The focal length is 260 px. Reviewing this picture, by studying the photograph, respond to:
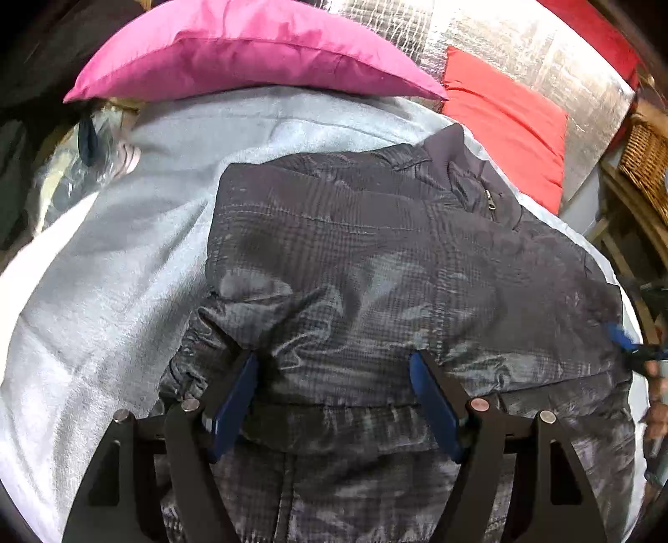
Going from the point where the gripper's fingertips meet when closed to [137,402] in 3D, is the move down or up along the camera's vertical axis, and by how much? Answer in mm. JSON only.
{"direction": "down", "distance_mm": 30}

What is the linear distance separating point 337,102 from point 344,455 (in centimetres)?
32.9

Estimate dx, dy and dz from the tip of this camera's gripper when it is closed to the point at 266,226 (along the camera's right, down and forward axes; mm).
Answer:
(-35, -68, 0)

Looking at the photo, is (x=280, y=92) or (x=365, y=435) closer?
(x=365, y=435)

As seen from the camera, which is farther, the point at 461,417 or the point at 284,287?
the point at 284,287

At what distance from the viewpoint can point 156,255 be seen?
0.563 feet

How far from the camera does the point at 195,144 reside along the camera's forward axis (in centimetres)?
23.6

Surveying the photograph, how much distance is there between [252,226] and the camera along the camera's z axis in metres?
0.128

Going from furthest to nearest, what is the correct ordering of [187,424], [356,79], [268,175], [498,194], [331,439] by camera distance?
[498,194]
[356,79]
[268,175]
[331,439]
[187,424]

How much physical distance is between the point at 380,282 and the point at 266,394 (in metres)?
0.078

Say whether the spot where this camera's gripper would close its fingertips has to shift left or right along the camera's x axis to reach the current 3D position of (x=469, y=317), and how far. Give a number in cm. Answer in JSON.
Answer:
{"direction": "right", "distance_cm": 7.7}

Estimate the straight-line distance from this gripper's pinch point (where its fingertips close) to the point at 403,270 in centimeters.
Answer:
5.9

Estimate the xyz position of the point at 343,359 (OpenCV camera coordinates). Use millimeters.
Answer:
(5, 32, 113)

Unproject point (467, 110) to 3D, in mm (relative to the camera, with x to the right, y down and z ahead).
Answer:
(304, -399, 410)

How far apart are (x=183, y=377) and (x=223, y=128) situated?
0.271 meters

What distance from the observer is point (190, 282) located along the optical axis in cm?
15.8

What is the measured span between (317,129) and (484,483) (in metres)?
0.308

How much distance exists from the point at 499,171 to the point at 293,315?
0.436 m

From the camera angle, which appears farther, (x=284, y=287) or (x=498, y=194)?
(x=498, y=194)

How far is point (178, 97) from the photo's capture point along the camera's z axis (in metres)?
0.198

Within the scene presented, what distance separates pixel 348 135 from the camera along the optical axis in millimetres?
249

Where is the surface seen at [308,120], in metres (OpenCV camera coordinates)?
(-0.027, -0.189, 0.243)

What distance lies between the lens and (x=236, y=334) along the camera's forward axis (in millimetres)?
108

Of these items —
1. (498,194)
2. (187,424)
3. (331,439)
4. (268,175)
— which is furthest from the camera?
(498,194)

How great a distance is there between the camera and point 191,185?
22.9cm

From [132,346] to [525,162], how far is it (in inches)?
28.54

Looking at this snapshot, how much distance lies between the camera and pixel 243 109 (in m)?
0.233
